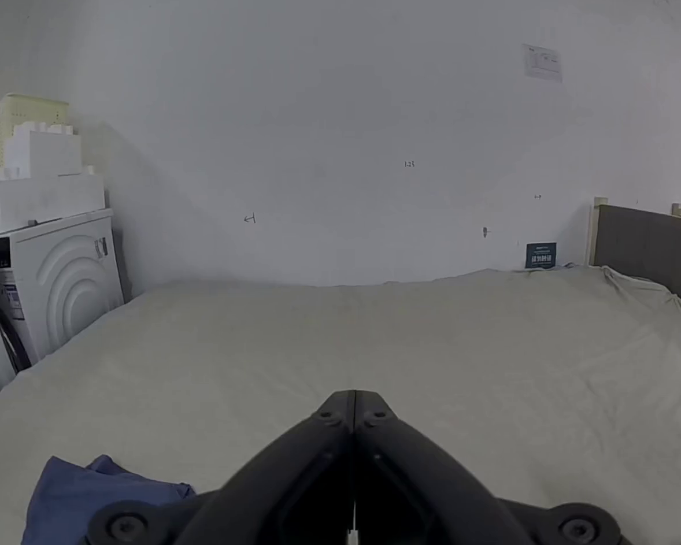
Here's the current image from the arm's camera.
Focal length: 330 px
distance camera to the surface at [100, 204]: 114 cm
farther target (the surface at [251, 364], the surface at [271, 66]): The surface at [271, 66]
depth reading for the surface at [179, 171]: 122 cm
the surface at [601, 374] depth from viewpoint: 54 cm
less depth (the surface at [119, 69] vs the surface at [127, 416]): The surface at [127, 416]
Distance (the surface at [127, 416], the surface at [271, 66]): 126 cm
